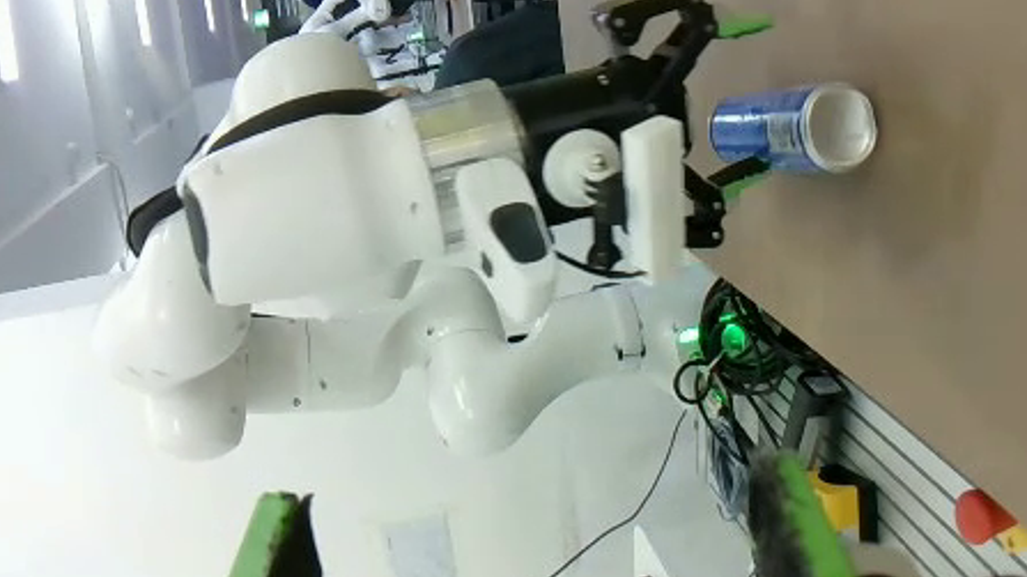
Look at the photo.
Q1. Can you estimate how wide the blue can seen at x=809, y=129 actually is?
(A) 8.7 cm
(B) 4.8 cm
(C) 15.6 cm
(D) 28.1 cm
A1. B

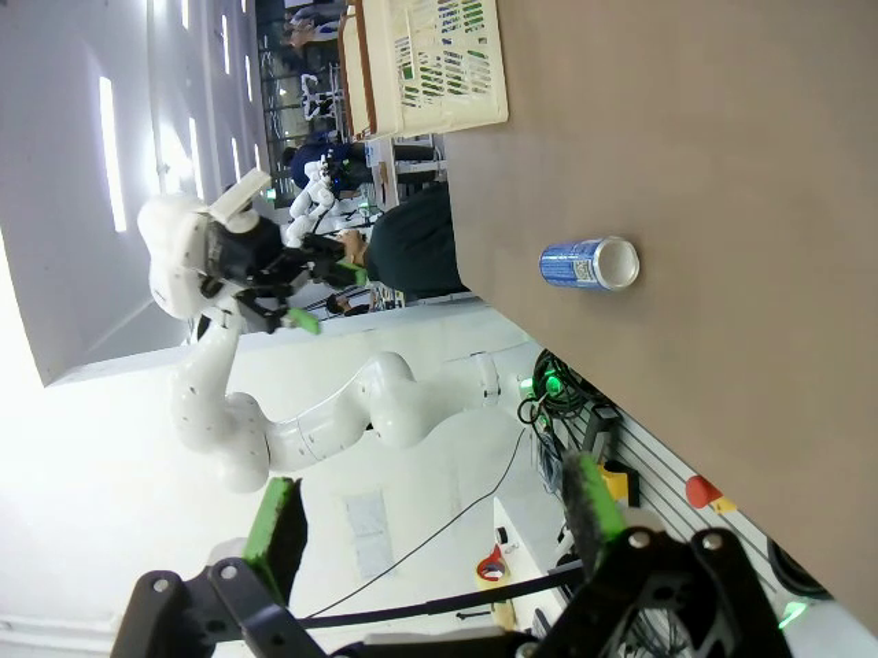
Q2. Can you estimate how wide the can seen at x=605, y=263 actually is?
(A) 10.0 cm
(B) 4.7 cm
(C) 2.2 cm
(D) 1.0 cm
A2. B

